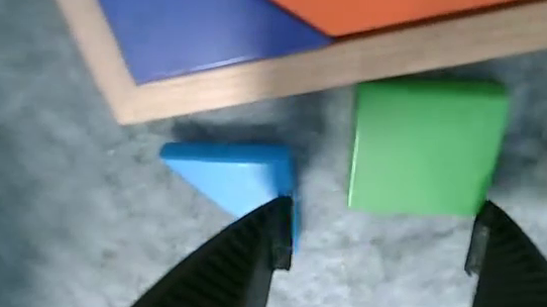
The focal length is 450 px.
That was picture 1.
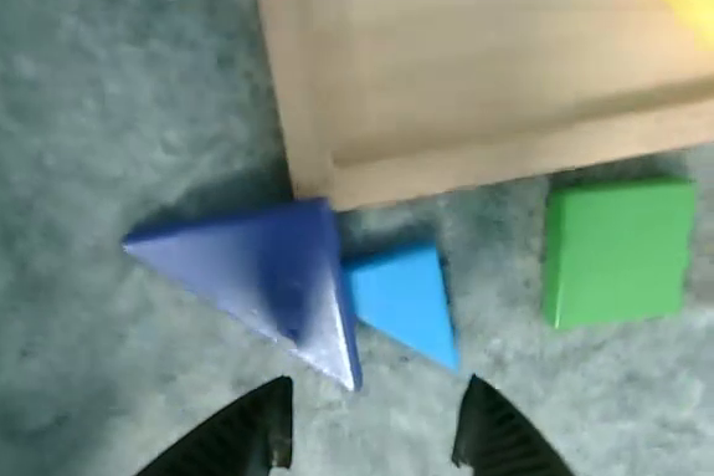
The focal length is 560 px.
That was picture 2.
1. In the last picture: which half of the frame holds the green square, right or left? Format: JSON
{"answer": "right"}
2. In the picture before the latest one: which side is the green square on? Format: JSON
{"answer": "right"}
